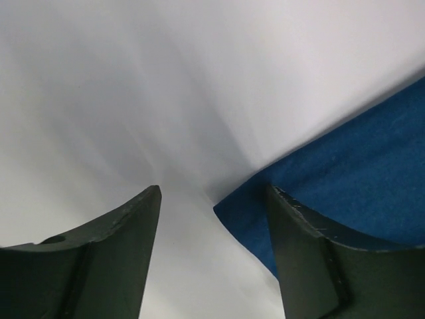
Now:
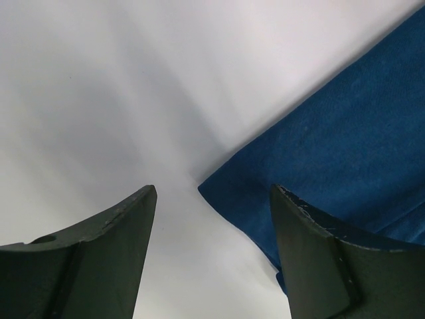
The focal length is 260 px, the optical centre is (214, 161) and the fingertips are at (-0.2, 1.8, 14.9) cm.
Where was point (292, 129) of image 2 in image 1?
[318, 157]
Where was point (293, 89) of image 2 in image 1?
[326, 115]
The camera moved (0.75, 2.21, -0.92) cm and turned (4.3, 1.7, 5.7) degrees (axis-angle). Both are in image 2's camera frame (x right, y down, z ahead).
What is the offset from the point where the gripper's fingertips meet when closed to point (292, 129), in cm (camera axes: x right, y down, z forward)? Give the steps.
In image 1: (318, 157)
Lens distortion: small
With the camera's turn undone = (318, 157) rotated by (-4.3, -1.7, -5.7) degrees = (309, 167)
Shift in y = 167 - 129 = 38 px
Pixels from centre = 167 - 161 = 6 px
Depth = (focal length * move down - pixels from centre * move ahead) / shift = (260 * 2.21 - 6 * (-0.92)) / 38 = (574.6 - (-5.52)) / 38 = 580.12 / 38 = 15.3 cm
Right of the camera = (x - centre x) * depth / focal length = (292 - 214) * 15.3 / 260 = 4.6 cm
Down from the camera = (y - centre y) * depth / focal length = (129 - 161) * 15.3 / 260 = -1.9 cm
Offset = (right, down, depth) - fingertips = (4.6, -1.9, 15.3) - (-0.2, 1.8, 14.9) = (4.8, -3.7, 0.4) cm
Between the fingers? no
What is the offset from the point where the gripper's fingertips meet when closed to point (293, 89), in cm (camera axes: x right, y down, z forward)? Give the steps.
In image 1: (326, 115)
Lens distortion: small
With the camera's turn undone = (326, 115) rotated by (-4.3, -1.7, -5.7) degrees = (312, 125)
Shift in y = 125 - 89 = 36 px
Pixels from centre = 125 - 161 = -36 px
Depth = (focal length * move down - pixels from centre * move ahead) / shift = (260 * 2.21 - (-36) * (-0.92)) / 36 = (574.6 - 33.12) / 36 = 541.48 / 36 = 15.0 cm
Right of the camera = (x - centre x) * depth / focal length = (293 - 214) * 15.0 / 260 = 4.6 cm
Down from the camera = (y - centre y) * depth / focal length = (89 - 161) * 15.0 / 260 = -4.2 cm
Offset = (right, down, depth) - fingertips = (4.6, -4.2, 15.0) - (-0.2, 1.8, 14.9) = (4.8, -6.0, 0.1) cm
Between the fingers? no
